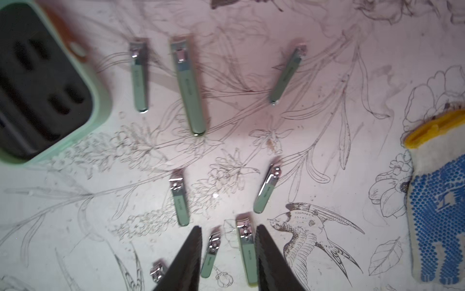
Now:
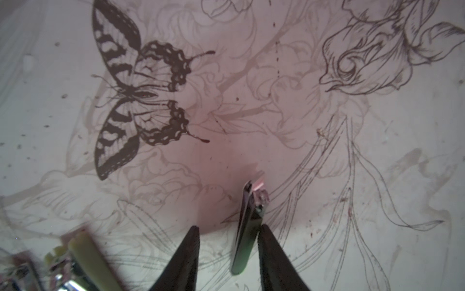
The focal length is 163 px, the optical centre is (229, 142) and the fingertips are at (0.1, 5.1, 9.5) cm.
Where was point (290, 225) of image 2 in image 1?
[309, 85]
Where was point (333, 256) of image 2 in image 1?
[326, 116]
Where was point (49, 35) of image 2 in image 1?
out of view
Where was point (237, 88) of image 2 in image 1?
out of view
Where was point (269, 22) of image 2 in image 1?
out of view
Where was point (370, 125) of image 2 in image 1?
[371, 40]
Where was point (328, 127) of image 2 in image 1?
[348, 31]
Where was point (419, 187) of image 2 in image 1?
[384, 90]
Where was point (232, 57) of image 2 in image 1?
out of view
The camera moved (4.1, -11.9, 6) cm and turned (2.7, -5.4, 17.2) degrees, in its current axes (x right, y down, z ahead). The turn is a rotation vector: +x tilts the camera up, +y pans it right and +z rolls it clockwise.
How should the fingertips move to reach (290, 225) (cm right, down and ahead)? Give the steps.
Same point in image 1: (309, 85)
Lens distortion: small
Without the rotation = (309, 85) rotated by (-2.7, 5.4, -17.2) degrees = (307, 67)
Shift in y = 67 − 225 = -158 px
Pixels from centre = 67 − 142 = -75 px
Depth = (focal length × move down − pixels from centre × move ahead) / shift = (163 × (-11.9) − (-75) × 6) / (-158) = (-1939.7 − (-450)) / (-158) = -1489.7 / (-158) = 9.4 cm
Right of the camera ≈ 3.5 cm
Down from the camera ≈ 4.5 cm
From the fingertips = (right, down, depth) − fingertips = (3.5, 4.5, 9.4) − (0.1, 5.1, 9.5) = (3.4, -0.6, -0.1) cm
Between the fingers? maybe
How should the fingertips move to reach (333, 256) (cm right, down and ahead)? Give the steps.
Same point in image 1: (326, 116)
Lens distortion: small
Without the rotation = (326, 116) rotated by (-2.7, 5.4, -17.2) degrees = (335, 91)
Shift in y = 91 − 256 = -165 px
Pixels from centre = 91 − 142 = -51 px
Depth = (focal length × move down − pixels from centre × move ahead) / shift = (163 × (-11.9) − (-51) × 6) / (-165) = (-1939.7 − (-306)) / (-165) = -1633.7 / (-165) = 9.9 cm
Right of the camera ≈ 6.4 cm
Down from the camera ≈ 6.5 cm
From the fingertips = (right, down, depth) − fingertips = (6.4, 6.5, 9.9) − (0.1, 5.1, 9.5) = (6.3, 1.4, 0.4) cm
Between the fingers? no
